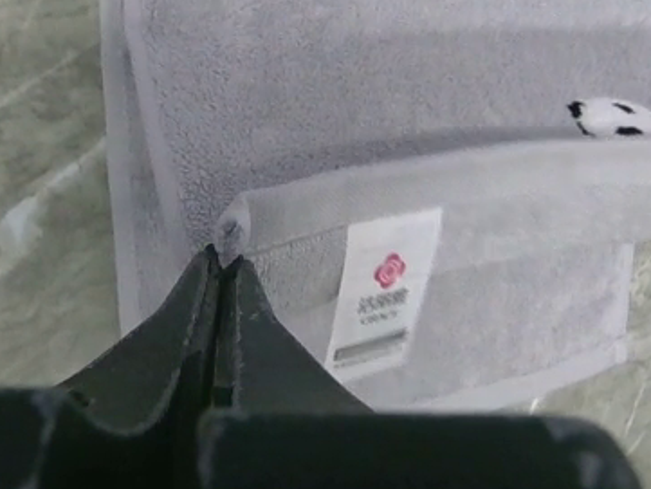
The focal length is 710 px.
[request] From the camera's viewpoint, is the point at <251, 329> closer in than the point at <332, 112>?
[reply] yes
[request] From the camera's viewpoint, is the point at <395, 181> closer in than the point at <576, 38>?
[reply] yes
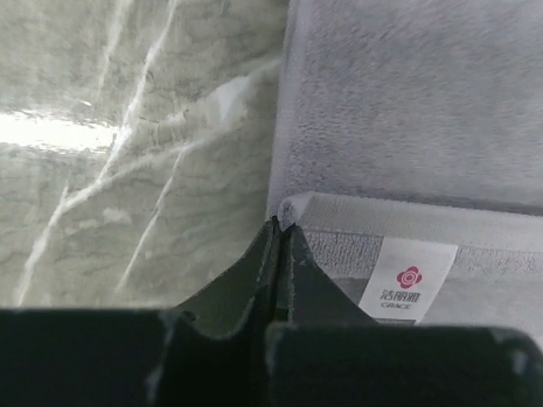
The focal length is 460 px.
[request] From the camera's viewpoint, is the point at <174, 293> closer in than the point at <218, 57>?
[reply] no
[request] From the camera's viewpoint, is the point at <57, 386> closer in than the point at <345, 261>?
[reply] yes
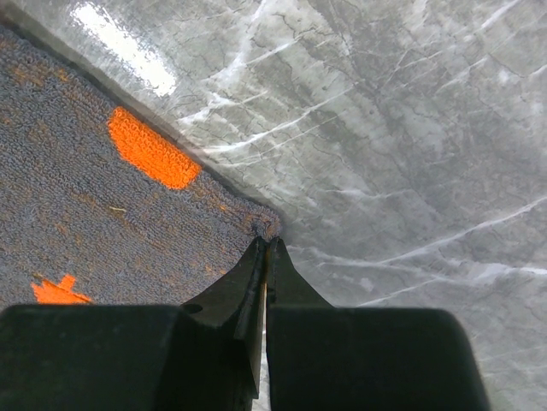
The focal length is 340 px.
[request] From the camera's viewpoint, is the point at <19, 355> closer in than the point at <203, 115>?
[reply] yes
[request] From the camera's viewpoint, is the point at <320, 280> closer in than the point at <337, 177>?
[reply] no
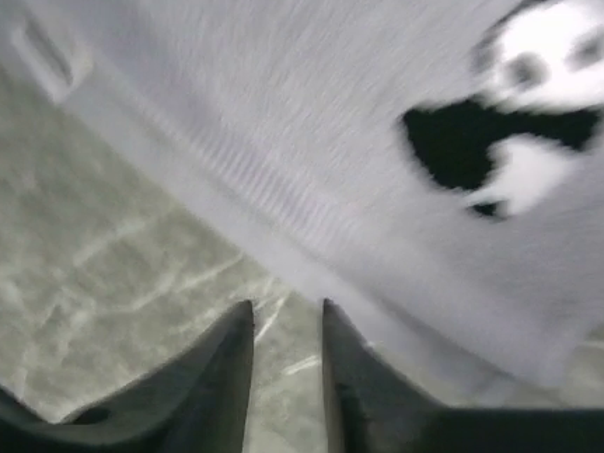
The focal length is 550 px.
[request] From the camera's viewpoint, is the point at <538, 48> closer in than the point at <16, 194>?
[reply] yes
